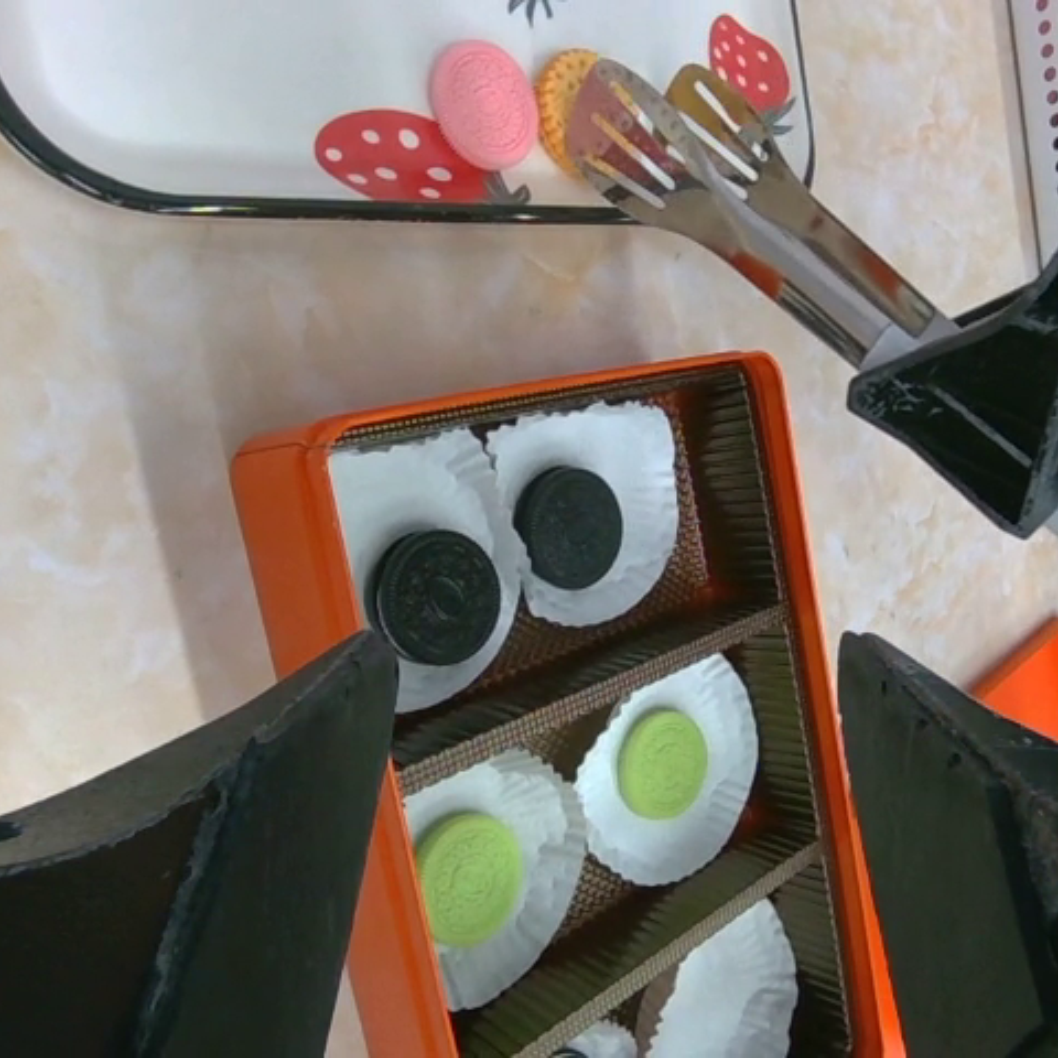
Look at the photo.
1. If the goal is to get the orange box at pixel [283, 463] nearer the photo's vertical midline, should I tap its right or left side?
Left
2. Does a band rising from the image's bottom edge touch the pink cookie at pixel [483, 104] before it touches the white paper cup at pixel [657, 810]?
No
